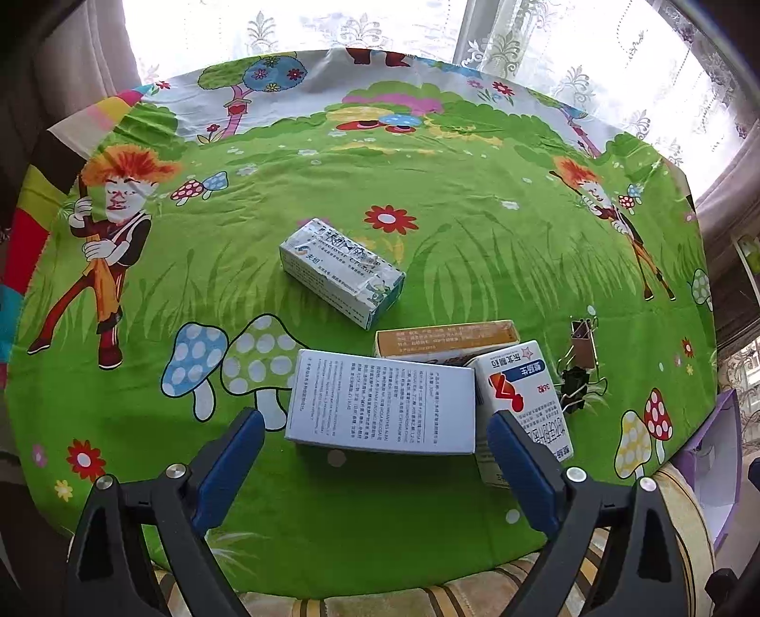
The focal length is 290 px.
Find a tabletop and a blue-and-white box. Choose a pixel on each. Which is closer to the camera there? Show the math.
Tabletop: at (428, 247), depth ~ 20.9 cm
Blue-and-white box: at (342, 271), depth ~ 16.3 cm
Depths: 16.3 < 20.9
Closer to the camera: blue-and-white box
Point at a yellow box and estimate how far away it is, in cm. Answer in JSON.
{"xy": [447, 337], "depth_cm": 14.5}
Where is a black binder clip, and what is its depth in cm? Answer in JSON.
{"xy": [575, 385], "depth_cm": 14.9}
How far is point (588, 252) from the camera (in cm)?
23.4
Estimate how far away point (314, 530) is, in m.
0.12
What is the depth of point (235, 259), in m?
0.19
